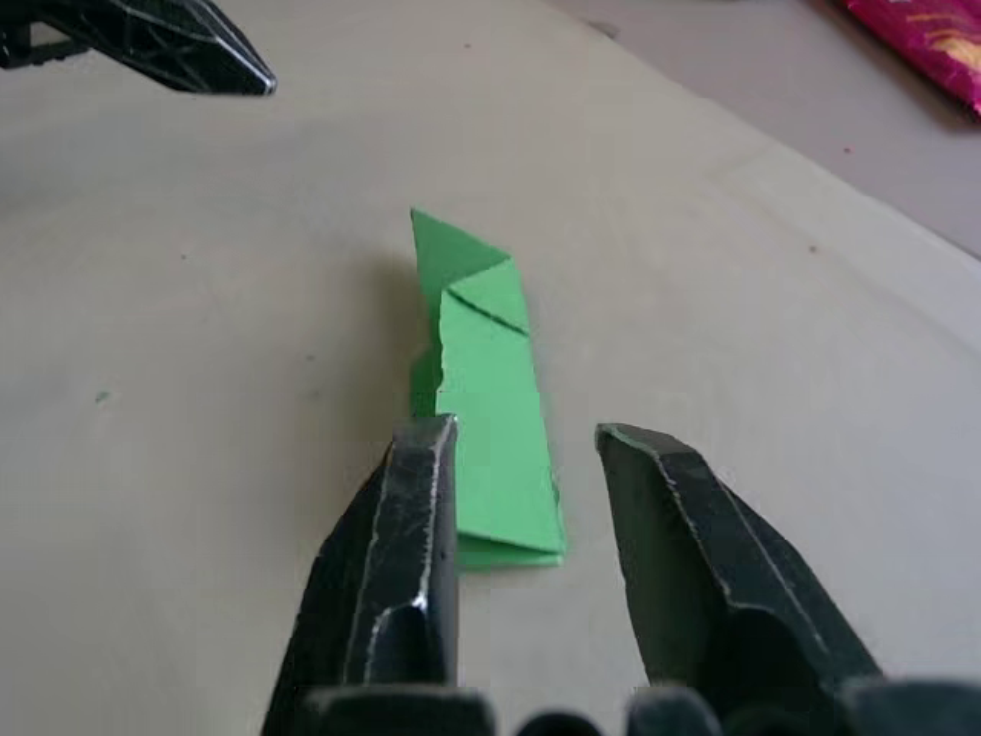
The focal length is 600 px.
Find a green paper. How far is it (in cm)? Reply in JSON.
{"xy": [475, 374], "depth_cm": 18.7}
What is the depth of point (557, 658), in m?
0.155
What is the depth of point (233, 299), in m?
0.227
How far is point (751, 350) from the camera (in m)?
0.221
